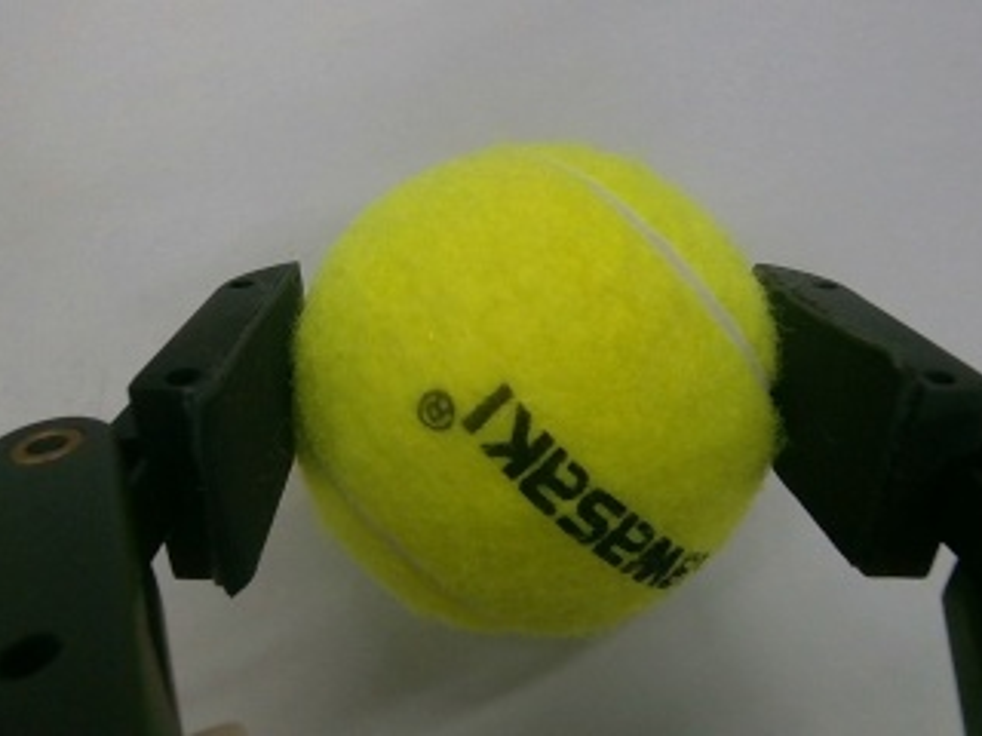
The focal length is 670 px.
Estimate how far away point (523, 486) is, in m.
0.08
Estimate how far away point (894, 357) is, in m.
0.08
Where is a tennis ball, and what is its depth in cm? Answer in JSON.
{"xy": [538, 329], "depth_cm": 7.8}
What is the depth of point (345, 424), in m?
0.09
